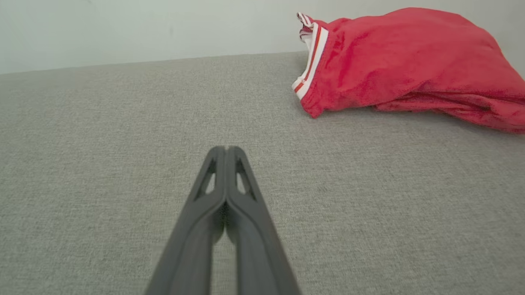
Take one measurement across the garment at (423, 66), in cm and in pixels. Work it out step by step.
Real size ≈ 18.1 cm
Endpoints: (309, 58), (518, 74)
Size in the image = √((518 - 309)² + (74 - 58)²) = 210 px
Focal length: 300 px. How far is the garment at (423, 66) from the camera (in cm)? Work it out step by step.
Depth = focal length · real size / size in the image = 300 · 18.1 / 210 = 25.9 cm
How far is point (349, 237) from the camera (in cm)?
18.1
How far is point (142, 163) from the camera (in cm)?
24.0
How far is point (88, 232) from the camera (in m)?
0.198
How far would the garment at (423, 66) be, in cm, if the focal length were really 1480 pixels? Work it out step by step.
Depth = focal length · real size / size in the image = 1480 · 18.1 / 210 = 127.6 cm
